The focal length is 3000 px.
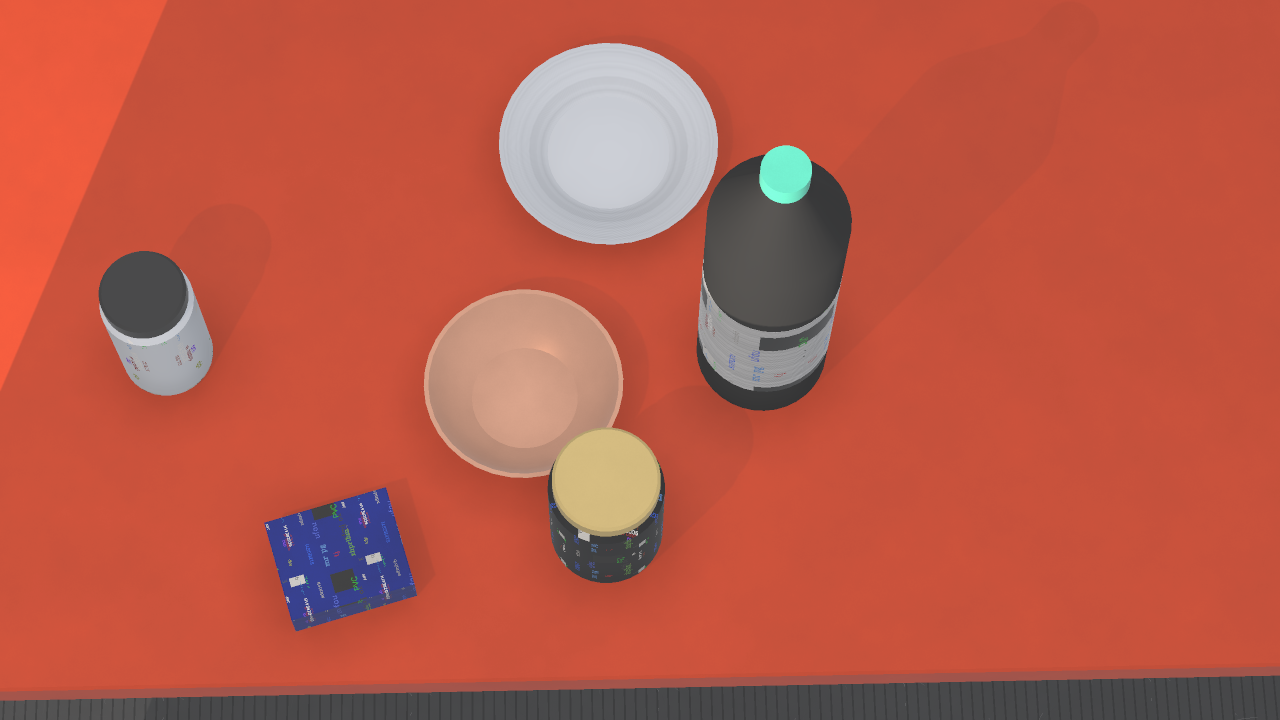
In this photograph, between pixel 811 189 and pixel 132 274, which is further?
pixel 132 274

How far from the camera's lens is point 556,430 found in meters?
2.008

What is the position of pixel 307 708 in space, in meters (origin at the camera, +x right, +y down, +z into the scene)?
(-0.305, 0.319, 2.747)

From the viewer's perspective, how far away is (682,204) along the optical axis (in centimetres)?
204.8

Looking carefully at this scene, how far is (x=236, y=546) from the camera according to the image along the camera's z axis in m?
1.983

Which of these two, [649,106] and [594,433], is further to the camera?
[649,106]

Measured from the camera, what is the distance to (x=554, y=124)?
6.830 feet

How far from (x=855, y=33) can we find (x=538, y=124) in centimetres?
23.5

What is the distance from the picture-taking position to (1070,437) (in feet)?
6.606

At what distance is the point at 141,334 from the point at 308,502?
0.172m

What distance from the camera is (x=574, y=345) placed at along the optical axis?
201.8cm

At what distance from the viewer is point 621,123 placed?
2.083m

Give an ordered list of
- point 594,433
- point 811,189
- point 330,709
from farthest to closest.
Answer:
point 330,709, point 594,433, point 811,189

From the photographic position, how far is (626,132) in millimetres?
2081

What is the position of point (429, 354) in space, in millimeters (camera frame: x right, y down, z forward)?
(-140, -4, 1992)

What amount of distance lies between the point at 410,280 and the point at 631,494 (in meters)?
0.269

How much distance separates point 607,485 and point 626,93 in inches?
13.38
